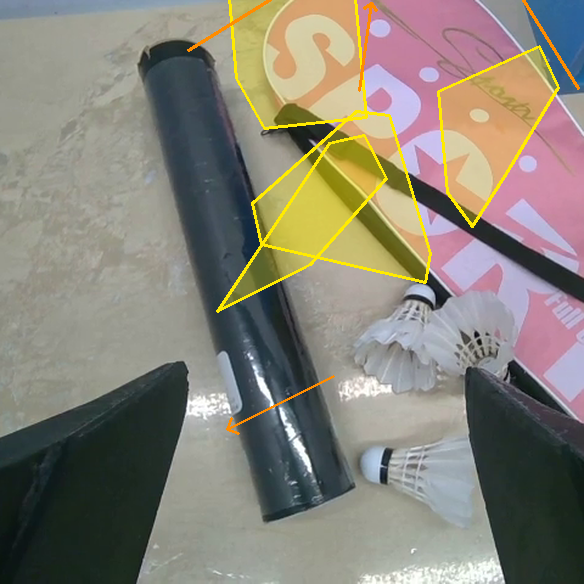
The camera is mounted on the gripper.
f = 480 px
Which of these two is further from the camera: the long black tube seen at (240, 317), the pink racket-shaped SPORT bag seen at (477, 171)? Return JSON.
{"estimate": "pink racket-shaped SPORT bag"}
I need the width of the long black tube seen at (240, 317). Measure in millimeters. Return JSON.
{"estimate_mm": 58}
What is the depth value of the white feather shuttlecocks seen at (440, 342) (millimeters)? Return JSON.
{"estimate_mm": 337}
